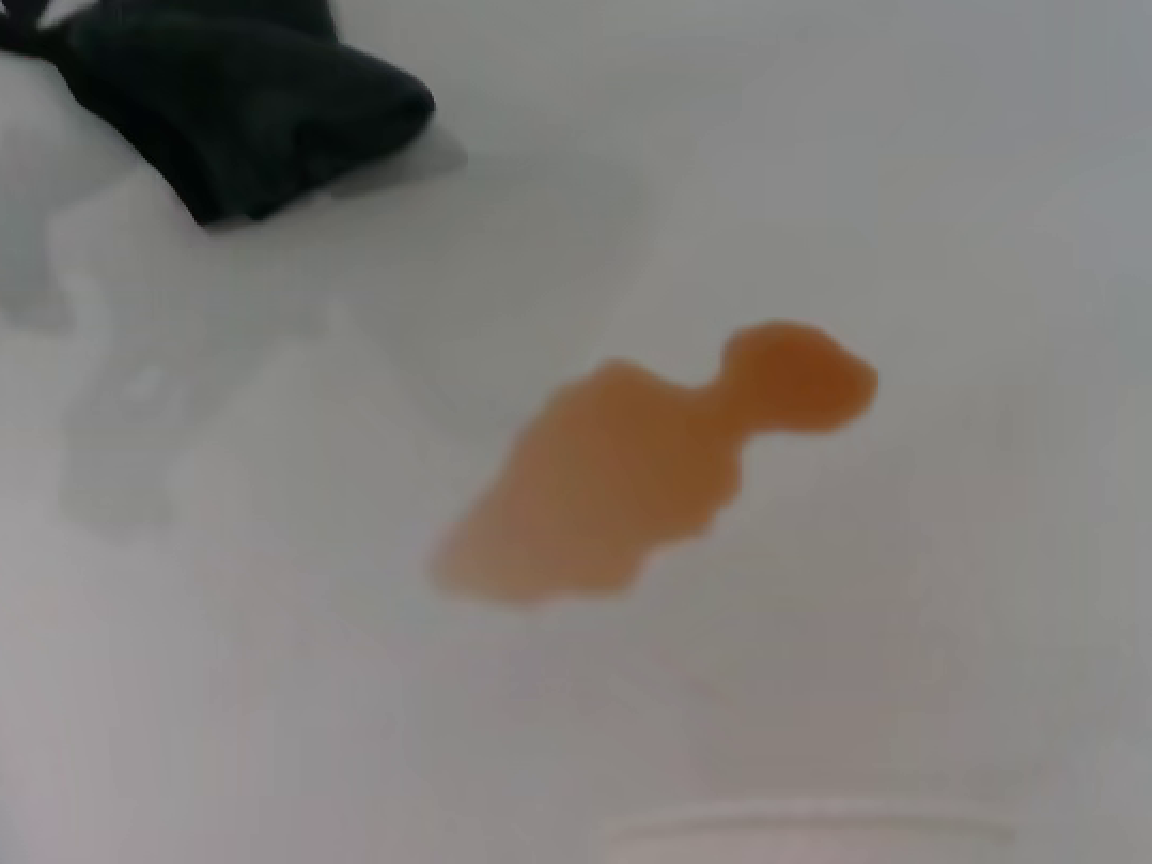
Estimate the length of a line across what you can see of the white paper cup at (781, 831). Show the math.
Actual size ≈ 8.2 cm
Endpoints: (612, 831), (1012, 831)
Size in the image = 1012 - 612 = 400 px
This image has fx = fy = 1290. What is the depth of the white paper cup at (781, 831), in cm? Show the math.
Depth = focal length · actual size / size in the image = 1290 · 8.2 / 400 = 26.4 cm
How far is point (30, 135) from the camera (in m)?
0.42
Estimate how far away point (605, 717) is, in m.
0.29
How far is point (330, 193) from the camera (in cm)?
39.6
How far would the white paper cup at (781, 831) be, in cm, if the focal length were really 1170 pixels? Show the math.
Depth = focal length · actual size / size in the image = 1170 · 8.2 / 400 = 24.0 cm
